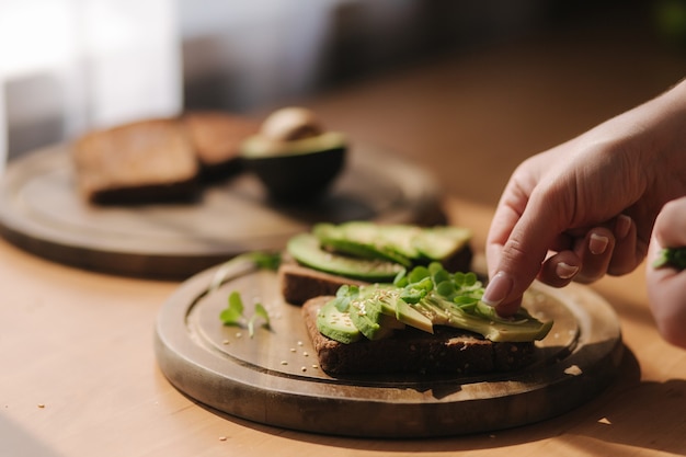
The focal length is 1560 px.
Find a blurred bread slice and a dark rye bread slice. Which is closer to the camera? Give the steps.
Blurred bread slice: at (136, 163), depth ≈ 115.5 cm
Dark rye bread slice: at (414, 351), depth ≈ 82.2 cm
Depths: 82.2 < 115.5
Closer: dark rye bread slice
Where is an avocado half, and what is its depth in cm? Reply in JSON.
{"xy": [296, 163], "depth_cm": 108.7}
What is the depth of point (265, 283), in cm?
95.9
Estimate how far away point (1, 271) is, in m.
1.030
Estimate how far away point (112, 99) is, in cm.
133.2
